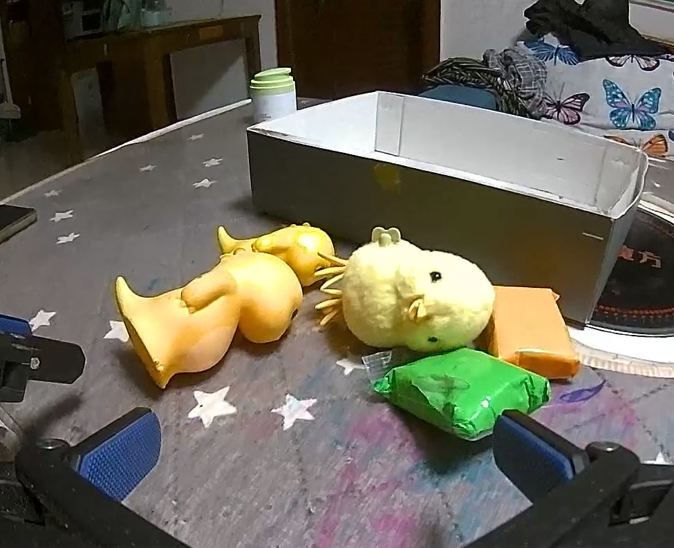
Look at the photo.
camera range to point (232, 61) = 260.4 cm
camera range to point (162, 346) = 23.9 cm
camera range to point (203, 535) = 17.6 cm
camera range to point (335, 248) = 36.2 cm
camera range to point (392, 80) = 237.2 cm
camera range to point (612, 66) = 140.2 cm
